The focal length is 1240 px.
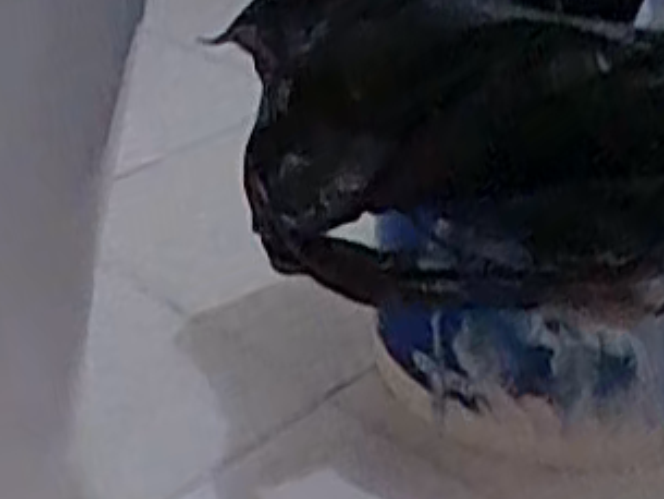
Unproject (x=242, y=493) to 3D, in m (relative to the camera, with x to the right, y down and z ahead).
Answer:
(-0.050, 0.138, 0.689)

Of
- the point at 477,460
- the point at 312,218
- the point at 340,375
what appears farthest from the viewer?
the point at 340,375

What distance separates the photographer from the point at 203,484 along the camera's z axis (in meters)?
0.692

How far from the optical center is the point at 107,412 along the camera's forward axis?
71.1cm

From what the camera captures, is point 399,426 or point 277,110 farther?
point 399,426

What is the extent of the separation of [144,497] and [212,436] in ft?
0.208

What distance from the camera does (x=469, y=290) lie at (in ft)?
1.847

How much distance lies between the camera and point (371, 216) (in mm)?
635

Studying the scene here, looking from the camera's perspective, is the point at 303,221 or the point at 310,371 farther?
the point at 310,371

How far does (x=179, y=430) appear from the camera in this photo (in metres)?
0.723

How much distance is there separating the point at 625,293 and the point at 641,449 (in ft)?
0.475

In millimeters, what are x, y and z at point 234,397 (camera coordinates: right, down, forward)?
(-61, 92, 762)

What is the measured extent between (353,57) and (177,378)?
0.801ft

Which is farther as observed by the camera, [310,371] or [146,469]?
[310,371]

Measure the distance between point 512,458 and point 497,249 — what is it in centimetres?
17.6

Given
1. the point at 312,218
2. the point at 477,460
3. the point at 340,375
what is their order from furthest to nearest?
the point at 340,375 → the point at 477,460 → the point at 312,218

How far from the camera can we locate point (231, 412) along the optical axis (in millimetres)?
749

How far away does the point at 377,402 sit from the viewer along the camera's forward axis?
76.3cm

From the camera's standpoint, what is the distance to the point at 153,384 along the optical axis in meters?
0.756

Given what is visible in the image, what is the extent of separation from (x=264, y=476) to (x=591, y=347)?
0.649 feet

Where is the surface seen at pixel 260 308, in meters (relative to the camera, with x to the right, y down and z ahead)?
(-0.050, 0.041, 0.855)

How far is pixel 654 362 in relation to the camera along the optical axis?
26.32 inches

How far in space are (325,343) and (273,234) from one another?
0.201 meters
